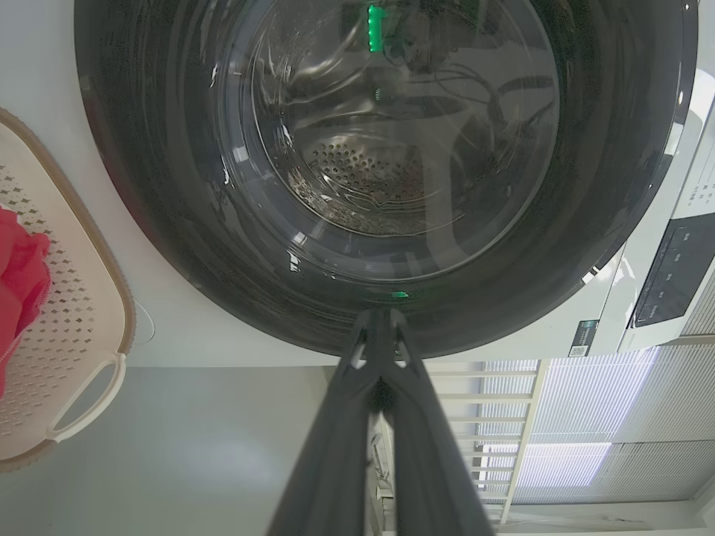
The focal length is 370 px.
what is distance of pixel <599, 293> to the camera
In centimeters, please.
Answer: 42.3 centimeters from the camera.
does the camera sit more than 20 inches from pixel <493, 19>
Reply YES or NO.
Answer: NO
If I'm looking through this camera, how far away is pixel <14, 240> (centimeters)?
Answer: Roughly 35.8 centimeters.
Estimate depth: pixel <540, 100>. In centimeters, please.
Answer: 33.0 centimeters from the camera.
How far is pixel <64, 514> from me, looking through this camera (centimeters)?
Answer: About 50.6 centimeters from the camera.
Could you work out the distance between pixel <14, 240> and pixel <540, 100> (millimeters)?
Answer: About 514 millimeters.
